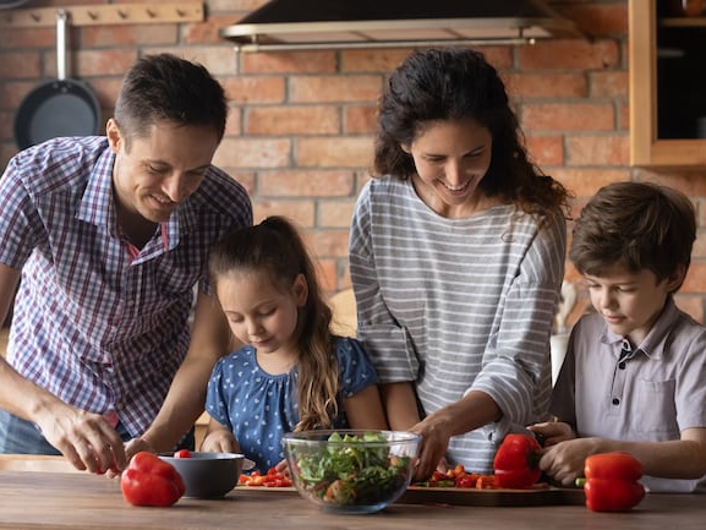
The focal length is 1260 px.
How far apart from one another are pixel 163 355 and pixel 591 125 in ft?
5.55

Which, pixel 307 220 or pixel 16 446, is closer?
pixel 16 446

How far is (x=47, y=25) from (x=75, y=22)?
10 centimetres

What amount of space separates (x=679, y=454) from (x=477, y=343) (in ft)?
1.28

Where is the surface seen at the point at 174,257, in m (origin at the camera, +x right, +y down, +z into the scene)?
(-0.32, -0.01, 2.25)

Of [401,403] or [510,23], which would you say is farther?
[510,23]

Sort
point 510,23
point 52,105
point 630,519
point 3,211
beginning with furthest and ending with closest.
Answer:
point 52,105 > point 510,23 > point 3,211 > point 630,519

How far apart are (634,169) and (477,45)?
57cm

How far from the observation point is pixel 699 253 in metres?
3.56

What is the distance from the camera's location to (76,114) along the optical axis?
3829 millimetres

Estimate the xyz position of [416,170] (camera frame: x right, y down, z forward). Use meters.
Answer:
(0.11, -0.16, 2.19)

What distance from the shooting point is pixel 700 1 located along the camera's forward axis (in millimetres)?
3343

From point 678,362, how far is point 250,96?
204cm

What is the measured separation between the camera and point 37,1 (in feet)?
12.8

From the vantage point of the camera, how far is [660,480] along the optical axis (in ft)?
6.71

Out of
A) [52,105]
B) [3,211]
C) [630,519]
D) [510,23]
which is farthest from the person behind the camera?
[52,105]

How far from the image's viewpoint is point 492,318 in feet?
6.83

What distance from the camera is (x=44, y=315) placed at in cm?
232

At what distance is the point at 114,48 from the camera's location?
3.84 meters

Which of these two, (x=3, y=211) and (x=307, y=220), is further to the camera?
(x=307, y=220)

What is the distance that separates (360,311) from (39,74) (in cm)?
208

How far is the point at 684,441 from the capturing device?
1876 millimetres

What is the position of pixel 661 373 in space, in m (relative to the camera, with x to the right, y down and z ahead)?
(0.49, 0.17, 2.03)
